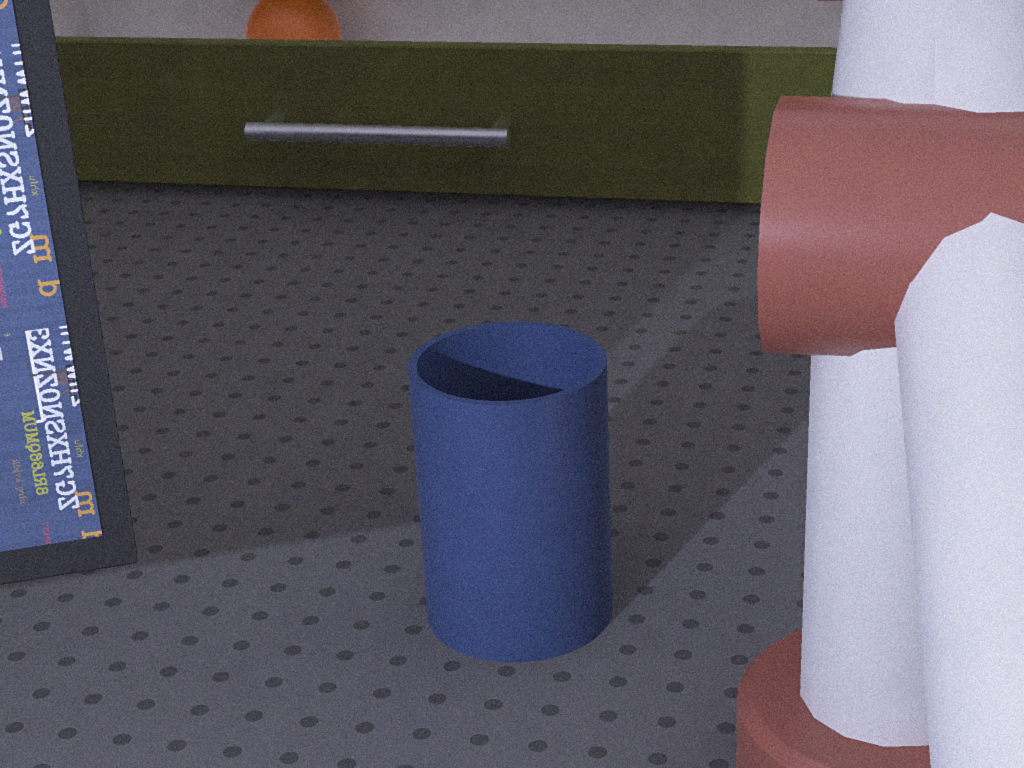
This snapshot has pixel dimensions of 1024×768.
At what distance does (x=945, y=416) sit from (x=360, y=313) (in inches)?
21.38

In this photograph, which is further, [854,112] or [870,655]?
[870,655]

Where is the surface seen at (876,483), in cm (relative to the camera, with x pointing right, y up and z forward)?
(10.1, -2.8, 48.3)

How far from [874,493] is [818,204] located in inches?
3.46

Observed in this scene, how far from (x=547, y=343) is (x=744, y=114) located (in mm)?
411

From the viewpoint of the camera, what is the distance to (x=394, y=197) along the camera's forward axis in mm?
1091

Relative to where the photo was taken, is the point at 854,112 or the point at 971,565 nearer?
the point at 971,565

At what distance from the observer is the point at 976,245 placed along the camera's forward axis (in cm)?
43.5

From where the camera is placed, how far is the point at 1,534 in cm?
50.9

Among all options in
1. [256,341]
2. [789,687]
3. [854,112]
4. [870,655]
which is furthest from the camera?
[256,341]

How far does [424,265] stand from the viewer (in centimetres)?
98.4

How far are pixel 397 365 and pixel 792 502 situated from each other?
0.231 metres

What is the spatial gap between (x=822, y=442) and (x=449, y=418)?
0.147 metres

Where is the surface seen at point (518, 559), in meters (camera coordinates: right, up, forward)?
(0.002, -0.061, 0.608)

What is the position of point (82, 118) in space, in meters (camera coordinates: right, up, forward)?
(-0.274, 0.169, 1.107)

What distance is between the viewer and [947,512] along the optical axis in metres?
0.404

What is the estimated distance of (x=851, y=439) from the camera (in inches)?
18.98

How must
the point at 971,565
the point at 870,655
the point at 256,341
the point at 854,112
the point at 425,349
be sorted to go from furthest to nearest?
the point at 256,341 → the point at 425,349 → the point at 870,655 → the point at 854,112 → the point at 971,565

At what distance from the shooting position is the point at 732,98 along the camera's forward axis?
39.61 inches

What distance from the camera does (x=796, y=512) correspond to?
71.5 cm

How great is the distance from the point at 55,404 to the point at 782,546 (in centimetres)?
31.3

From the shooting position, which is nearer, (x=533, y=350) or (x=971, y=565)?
(x=971, y=565)

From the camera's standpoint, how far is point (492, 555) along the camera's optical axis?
60.9cm
